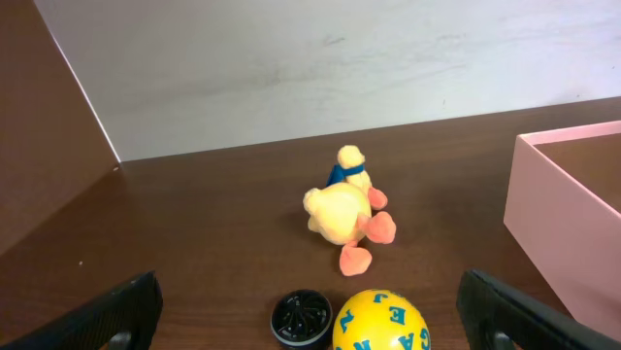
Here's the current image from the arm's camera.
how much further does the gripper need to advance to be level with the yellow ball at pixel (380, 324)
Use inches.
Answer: 2.9 inches
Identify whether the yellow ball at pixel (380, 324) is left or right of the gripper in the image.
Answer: right
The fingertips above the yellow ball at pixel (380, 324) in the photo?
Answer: yes
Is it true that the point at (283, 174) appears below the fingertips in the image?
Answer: no
